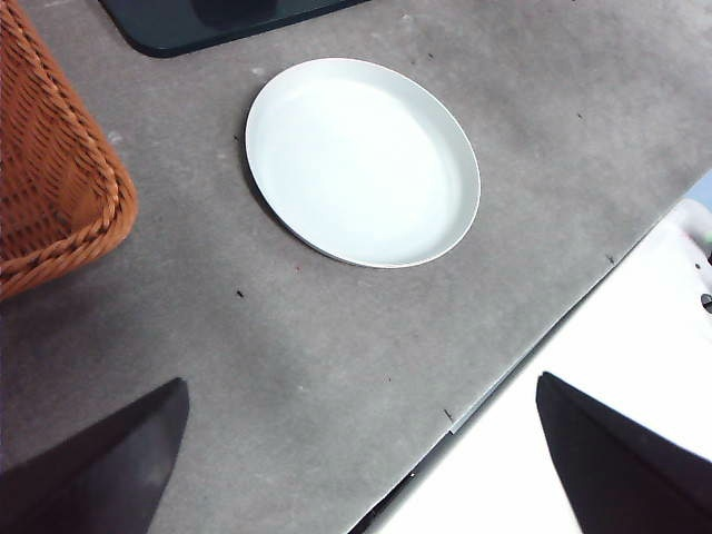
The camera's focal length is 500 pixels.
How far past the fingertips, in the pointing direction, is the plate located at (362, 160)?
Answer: 298mm
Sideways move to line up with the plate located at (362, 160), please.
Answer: 3mm to the left
